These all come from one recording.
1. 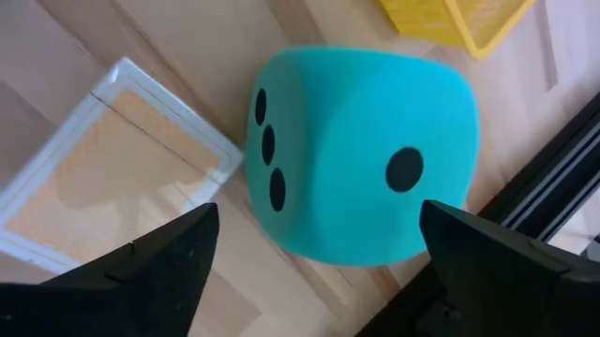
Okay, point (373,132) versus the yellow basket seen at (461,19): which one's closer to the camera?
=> Point (373,132).
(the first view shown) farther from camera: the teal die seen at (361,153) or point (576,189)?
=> Point (576,189).
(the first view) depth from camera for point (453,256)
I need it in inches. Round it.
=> ~4 in.
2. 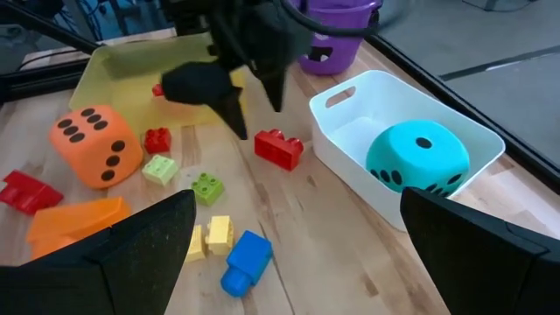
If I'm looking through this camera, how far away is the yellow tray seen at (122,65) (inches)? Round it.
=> ~21 in.
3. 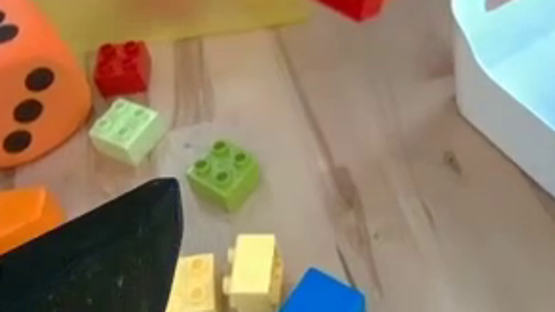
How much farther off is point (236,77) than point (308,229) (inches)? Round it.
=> ~3 in.
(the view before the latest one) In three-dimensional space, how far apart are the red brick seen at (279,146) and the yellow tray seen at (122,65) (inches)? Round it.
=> ~15 in.
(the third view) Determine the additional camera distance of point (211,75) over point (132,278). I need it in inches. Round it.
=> ~14 in.
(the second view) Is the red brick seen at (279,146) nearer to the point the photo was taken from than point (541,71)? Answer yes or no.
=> Yes.
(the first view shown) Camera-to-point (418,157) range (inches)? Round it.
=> ~4 in.
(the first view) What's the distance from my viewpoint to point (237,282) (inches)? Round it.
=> ~8 in.
